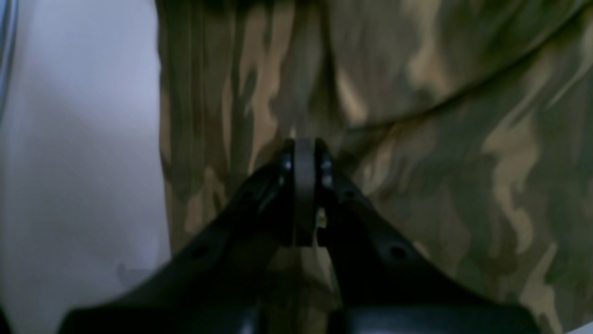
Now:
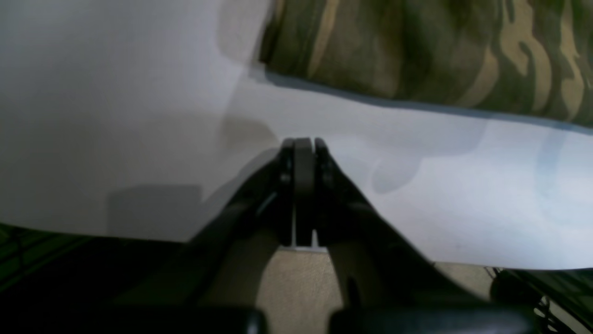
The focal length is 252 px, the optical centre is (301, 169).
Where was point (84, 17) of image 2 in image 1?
[109, 296]
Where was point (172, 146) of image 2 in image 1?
out of view
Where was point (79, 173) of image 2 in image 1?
out of view
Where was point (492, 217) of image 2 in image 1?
out of view
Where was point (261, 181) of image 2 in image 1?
on the gripper
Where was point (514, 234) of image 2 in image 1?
out of view
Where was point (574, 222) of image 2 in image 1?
out of view
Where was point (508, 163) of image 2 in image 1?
out of view
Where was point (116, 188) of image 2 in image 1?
out of view
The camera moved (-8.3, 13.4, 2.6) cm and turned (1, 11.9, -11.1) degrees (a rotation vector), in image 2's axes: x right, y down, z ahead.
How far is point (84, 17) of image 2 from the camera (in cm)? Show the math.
Same point in image 1: (109, 296)
Lens distortion: small
With the camera's turn undone = (109, 296) rotated by (-1, -11.9, 11.1) degrees = (-23, 277)
Parallax in y = 277 − 17 = 260 px
Pixels from centre = 277 − 169 = 108 px
Depth = (focal length × move down − pixels from centre × move ahead) / parallax = (252 × 13.4 − 108 × 2.6) / 260 = (3376.8 − 280.8) / 260 = 3096 / 260 = 11.9 cm
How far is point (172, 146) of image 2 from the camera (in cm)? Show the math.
Same point in image 1: out of view, so can't triangulate
Estimated depth ≈ 12.6 cm
